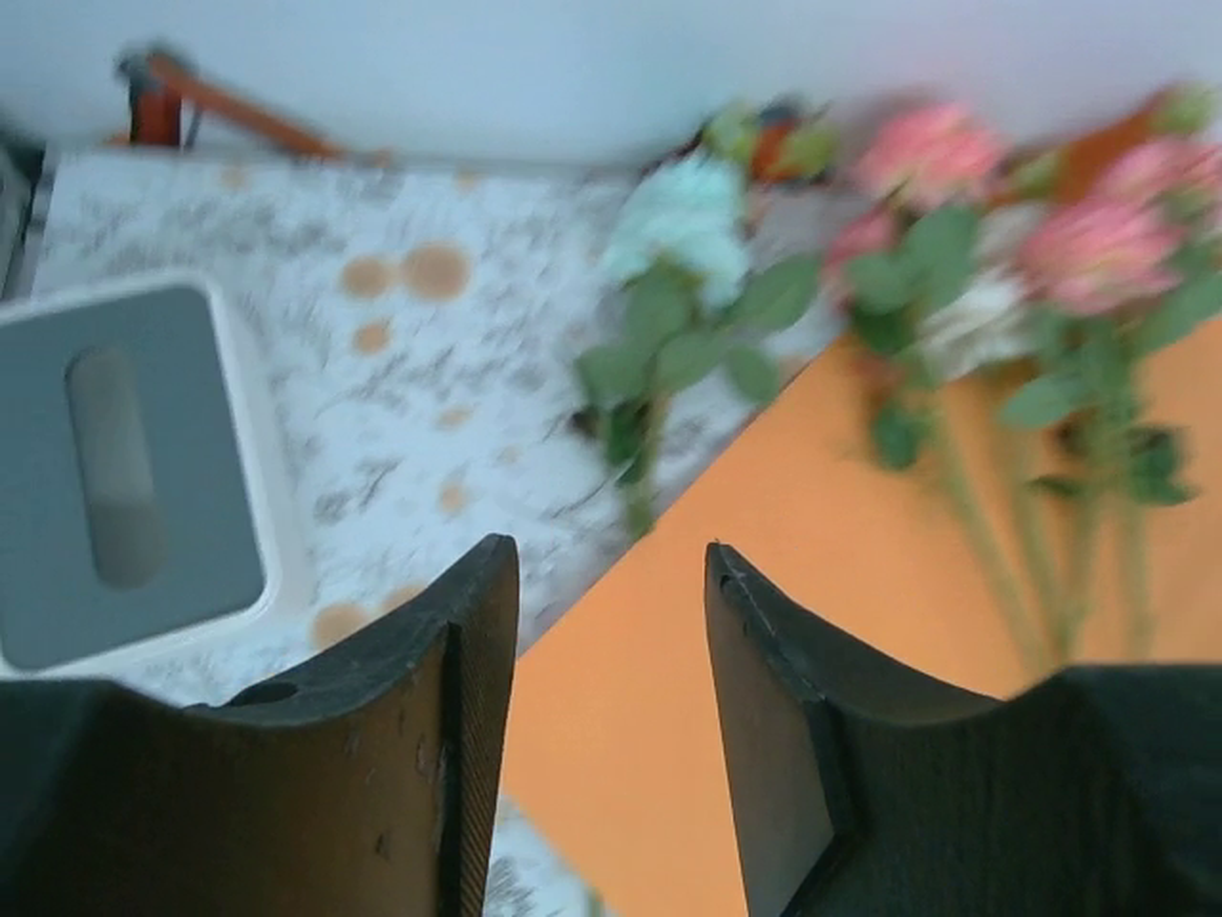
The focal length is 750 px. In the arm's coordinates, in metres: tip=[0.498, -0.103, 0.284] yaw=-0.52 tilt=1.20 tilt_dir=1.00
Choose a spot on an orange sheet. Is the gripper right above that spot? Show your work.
Orange sheet: pixel (613, 755)
Going straight down, the gripper lands at: (558, 654)
Error right in the image ~ 0.030 m
Error up in the image ~ -0.050 m
Image right, in the arm's axes = (cos(yaw), sin(yaw)) = (cos(-0.52), sin(-0.52)) = (0.868, -0.497)
Image up, in the arm's axes = (-sin(yaw), cos(yaw)) = (0.497, 0.868)
Move = error right * image right + error up * image up = 0.030 * (0.868, -0.497) + (-0.050) * (0.497, 0.868) = (0.001, -0.058) m
Goal = tip + move = (0.498, -0.103) + (0.001, -0.058) = (0.499, -0.161) m
Length of the move = sqrt(0.001**2 + (-0.058)**2) = 0.058 m
Lined up (within 0.02 m)? 0.058 >= 0.02, so no
